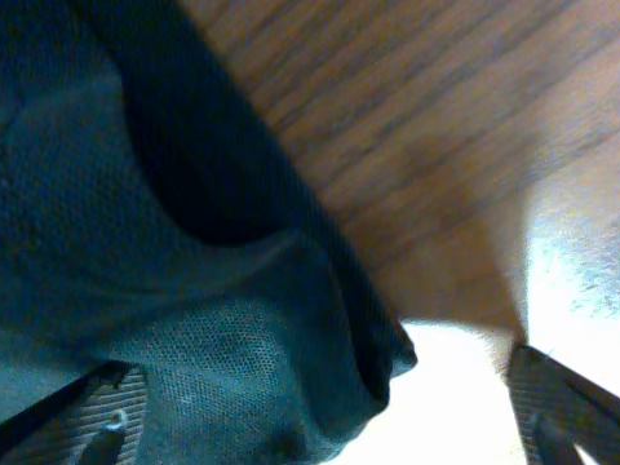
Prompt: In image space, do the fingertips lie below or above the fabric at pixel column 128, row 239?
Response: Below

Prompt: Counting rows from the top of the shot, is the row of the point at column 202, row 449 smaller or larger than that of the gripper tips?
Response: Larger

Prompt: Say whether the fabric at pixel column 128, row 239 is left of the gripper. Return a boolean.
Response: True

